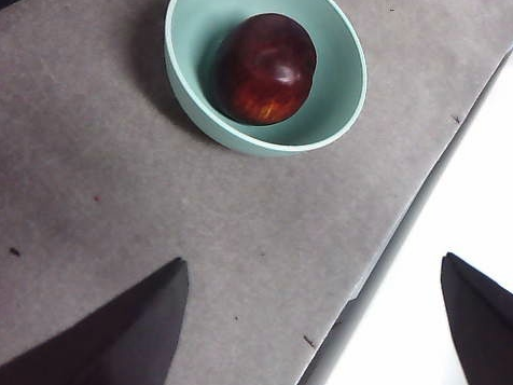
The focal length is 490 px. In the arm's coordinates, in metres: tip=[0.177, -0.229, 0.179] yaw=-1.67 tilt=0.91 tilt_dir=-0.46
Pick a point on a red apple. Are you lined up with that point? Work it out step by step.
Red apple: at (266, 58)
Spot straight below the gripper: (190, 337)
Error right in the image ≈ 0.012 m
Error up in the image ≈ 0.135 m
Image right, in the arm's axes = (cos(yaw), sin(yaw)) = (cos(-1.67), sin(-1.67)) = (-0.099, -0.995)
Image up, in the arm's axes = (-sin(yaw), cos(yaw)) = (0.995, -0.099)
Move = error right · image right + error up · image up = 0.012 · (-0.099, -0.995) + 0.135 · (0.995, -0.099) = (0.133, -0.025) m
Goal = tip + move = (0.177, -0.229) + (0.133, -0.025) = (0.310, -0.254) m
Length of the move = √(0.133² + (-0.025)²) = 0.135 m
Lined up (within 0.02 m)? 0.135 ≥ 0.02, so no
